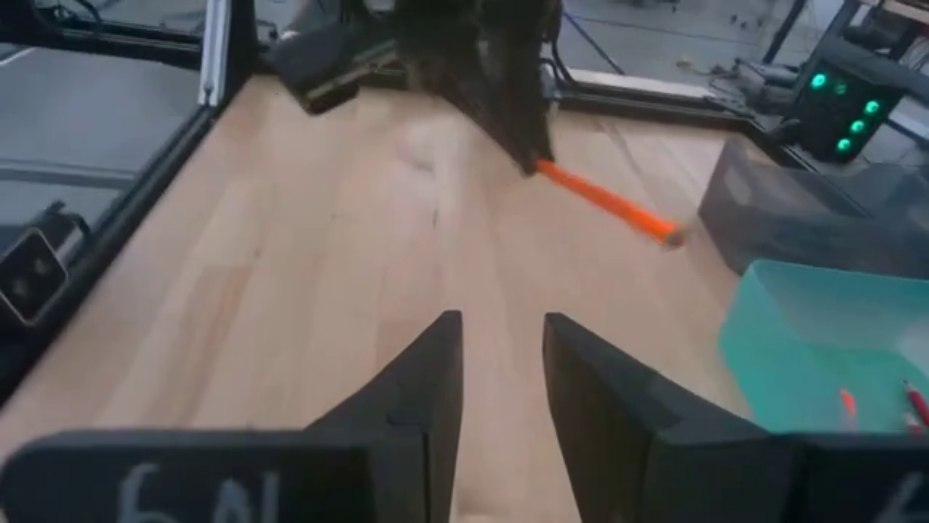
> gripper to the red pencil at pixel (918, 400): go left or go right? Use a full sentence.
Relative to the gripper, the red pencil at pixel (918, 400) is on the right.
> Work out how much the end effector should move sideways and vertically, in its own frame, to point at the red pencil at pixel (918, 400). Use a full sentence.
Aligning the claw with the red pencil at pixel (918, 400) in the gripper frame takes 321 mm to the right and 162 mm down.
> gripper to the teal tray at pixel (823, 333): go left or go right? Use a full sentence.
Relative to the gripper, the teal tray at pixel (823, 333) is on the right.
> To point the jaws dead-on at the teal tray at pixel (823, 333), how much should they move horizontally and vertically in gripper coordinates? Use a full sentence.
To line the gripper up with the teal tray at pixel (823, 333) in its own frame, it should move 278 mm to the right and 133 mm down.
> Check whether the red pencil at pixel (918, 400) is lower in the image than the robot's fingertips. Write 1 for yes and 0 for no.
1.
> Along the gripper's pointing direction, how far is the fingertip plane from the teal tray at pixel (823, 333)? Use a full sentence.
In the pointing direction, the distance still to close between the jaws and the teal tray at pixel (823, 333) is 233 mm.
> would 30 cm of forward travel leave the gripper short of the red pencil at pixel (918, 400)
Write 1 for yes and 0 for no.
0
